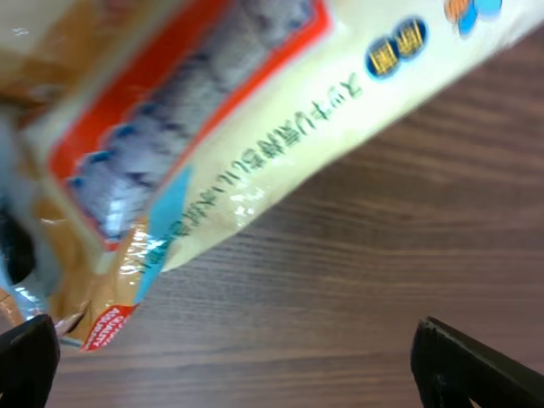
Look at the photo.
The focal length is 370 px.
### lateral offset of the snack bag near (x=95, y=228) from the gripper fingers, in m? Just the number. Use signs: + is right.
-0.036

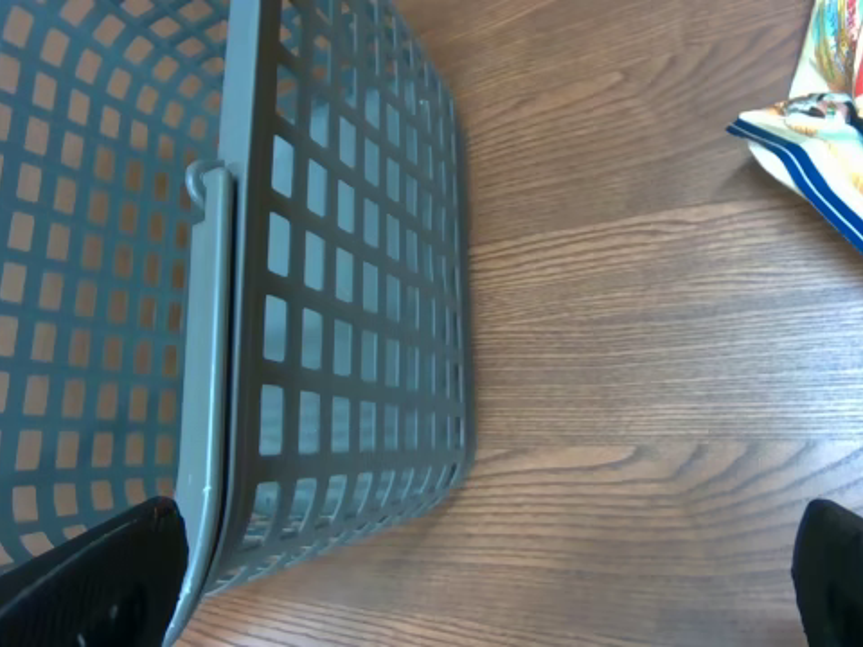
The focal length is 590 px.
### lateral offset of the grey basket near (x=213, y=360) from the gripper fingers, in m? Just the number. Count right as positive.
-0.085

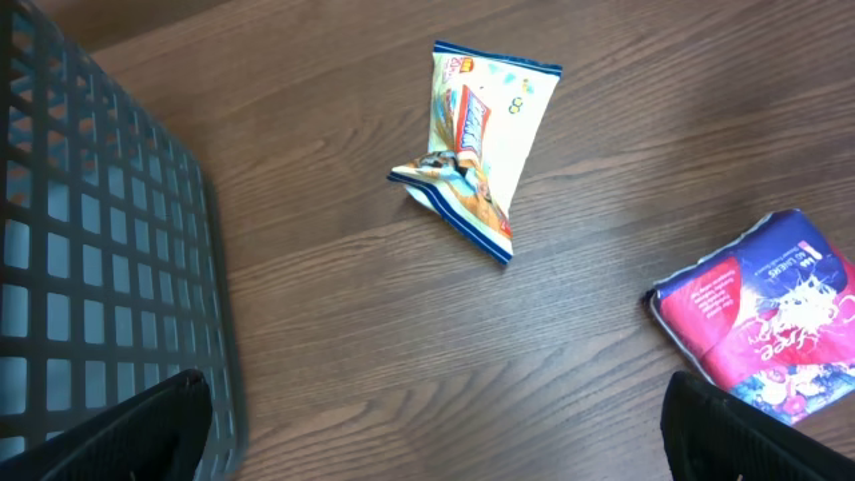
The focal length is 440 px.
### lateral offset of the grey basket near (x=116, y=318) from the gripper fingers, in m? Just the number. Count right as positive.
-0.197

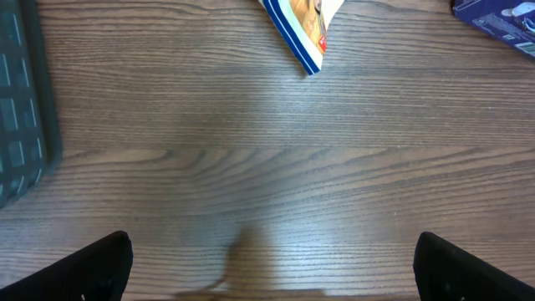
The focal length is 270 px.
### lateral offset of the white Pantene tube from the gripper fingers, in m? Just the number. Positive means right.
0.029

